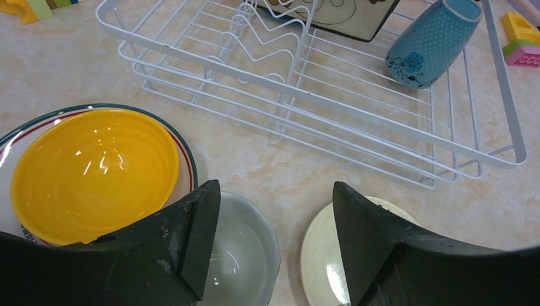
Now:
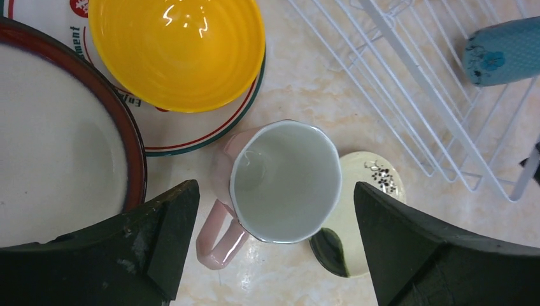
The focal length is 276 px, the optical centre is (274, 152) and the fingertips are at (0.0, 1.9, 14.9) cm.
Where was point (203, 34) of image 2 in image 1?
[123, 165]
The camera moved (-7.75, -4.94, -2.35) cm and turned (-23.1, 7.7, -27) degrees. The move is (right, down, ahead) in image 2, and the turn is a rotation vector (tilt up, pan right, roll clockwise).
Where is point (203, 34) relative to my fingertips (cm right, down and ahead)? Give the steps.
Same point in image 1: (123, 165)
Lens distortion: small
Without the rotation = (123, 165) rotated by (23.1, -7.7, 27) degrees = (90, -51)
Parallax in x = 90 - 203 = -113 px
Pixels from centre = 90 - 274 = -184 px
Depth = (focal length * move right - pixels from centre * move ahead) / parallax = (276 * (-7.75) - (-184) * (-2.35)) / (-113) = (-2139 - 432.4) / (-113) = -2571.4 / (-113) = 22.8 cm
Right of the camera = (x - centre x) * depth / focal length = (203 - 274) * 22.8 / 276 = -5.9 cm
Down from the camera = (y - centre y) * depth / focal length = (34 - 152) * 22.8 / 276 = -9.7 cm
Offset = (right, down, depth) - fingertips = (-5.9, -9.7, 22.8) - (0.0, 1.9, 14.9) = (-5.9, -11.6, 7.9) cm
Between the fingers? no
